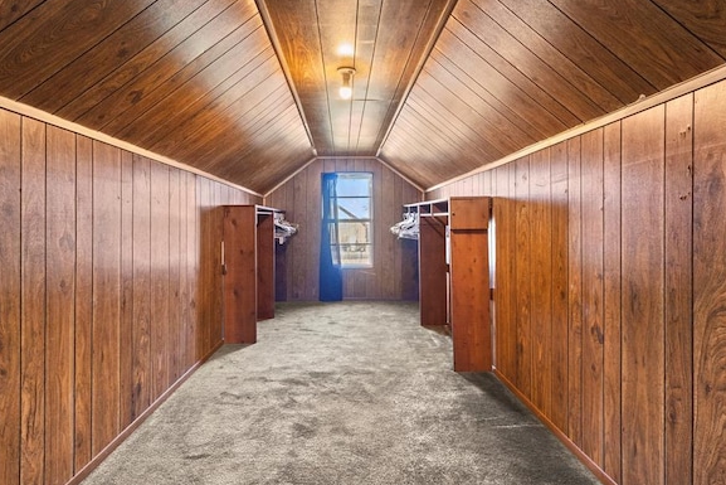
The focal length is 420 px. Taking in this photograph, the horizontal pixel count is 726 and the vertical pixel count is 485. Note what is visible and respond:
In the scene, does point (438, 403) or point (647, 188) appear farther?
point (438, 403)

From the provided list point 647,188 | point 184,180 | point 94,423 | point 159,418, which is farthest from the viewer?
point 184,180

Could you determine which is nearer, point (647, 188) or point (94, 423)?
point (647, 188)

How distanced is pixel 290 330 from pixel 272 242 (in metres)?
1.16

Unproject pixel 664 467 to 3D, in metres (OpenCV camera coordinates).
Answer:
(1.09, 0.82, 1.56)

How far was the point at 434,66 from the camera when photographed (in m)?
2.60

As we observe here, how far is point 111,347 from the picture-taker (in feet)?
7.24

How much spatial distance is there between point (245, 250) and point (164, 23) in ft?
9.27

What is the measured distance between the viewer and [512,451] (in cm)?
225

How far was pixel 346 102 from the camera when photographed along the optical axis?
3.65 m

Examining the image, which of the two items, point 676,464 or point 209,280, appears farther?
point 209,280

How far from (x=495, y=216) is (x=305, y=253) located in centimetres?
394

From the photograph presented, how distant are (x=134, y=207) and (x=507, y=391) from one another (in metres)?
2.79

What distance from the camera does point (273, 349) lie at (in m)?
4.10

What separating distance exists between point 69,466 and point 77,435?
0.42ft

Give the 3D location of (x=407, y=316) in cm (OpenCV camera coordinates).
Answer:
(57, 97, 557)

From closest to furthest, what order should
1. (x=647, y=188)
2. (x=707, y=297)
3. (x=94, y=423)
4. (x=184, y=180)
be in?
(x=707, y=297) → (x=647, y=188) → (x=94, y=423) → (x=184, y=180)

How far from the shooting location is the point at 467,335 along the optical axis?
3.53 meters

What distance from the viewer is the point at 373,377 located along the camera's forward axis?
3346 mm

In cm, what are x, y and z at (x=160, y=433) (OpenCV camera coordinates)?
(-117, 110, 242)

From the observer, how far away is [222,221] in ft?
14.0

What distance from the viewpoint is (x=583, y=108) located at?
198 centimetres

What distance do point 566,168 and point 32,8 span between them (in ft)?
7.70
